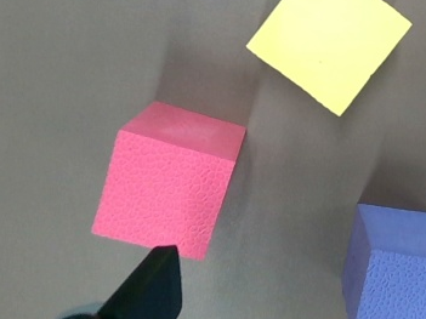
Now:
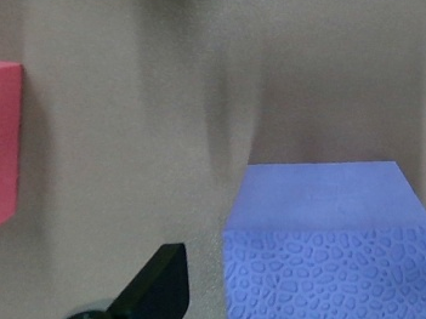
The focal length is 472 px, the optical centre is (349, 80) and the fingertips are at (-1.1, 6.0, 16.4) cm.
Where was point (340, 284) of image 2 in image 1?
[419, 282]
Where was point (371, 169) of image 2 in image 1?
out of view
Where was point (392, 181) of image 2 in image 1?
out of view
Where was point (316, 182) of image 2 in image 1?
[402, 223]
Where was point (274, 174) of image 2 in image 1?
[377, 213]
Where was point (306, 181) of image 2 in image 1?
[396, 222]
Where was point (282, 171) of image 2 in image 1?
[380, 212]
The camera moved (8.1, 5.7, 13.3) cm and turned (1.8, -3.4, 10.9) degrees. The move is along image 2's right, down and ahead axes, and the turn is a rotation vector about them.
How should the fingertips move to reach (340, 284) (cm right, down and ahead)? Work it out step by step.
In image 1: (419, 282)
Lens distortion: small
Corrected for the turn = (419, 282) rotated by (-1.8, 3.4, -10.9) degrees = (488, 282)
Shift in x = 488 - 340 = 148 px
Pixels from centre = 488 - 349 = 139 px
Depth = (focal length * move right - pixels from centre * move ahead) / shift = (472 * 8.1 - 139 * 13.3) / 148 = (3823.2 - 1848.7) / 148 = 1974.5 / 148 = 13.3 cm
Right of the camera = (x - centre x) * depth / focal length = (340 - 349) * 13.3 / 472 = -0.3 cm
Down from the camera = (y - centre y) * depth / focal length = (284 - 80) * 13.3 / 472 = 5.7 cm
From the fingertips = (right, down, depth) - fingertips = (-0.3, 5.7, 13.3) - (-1.1, 6.0, 16.4) = (0.8, -0.3, -3.1) cm
Is that point where the fingertips would close? maybe
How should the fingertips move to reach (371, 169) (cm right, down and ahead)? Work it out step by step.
In image 1: out of view, so can't triangulate
Depth by eye ~ 18.2 cm
Right of the camera = (x - centre x) * depth / focal length = (371 - 349) * 18.2 / 472 = 0.8 cm
Down from the camera = (y - centre y) * depth / focal length = (169 - 80) * 18.2 / 472 = 3.4 cm
From the fingertips = (right, down, depth) - fingertips = (0.8, 3.4, 18.2) - (-1.1, 6.0, 16.4) = (1.9, -2.6, 1.8) cm
Is that point where the fingertips would close? no
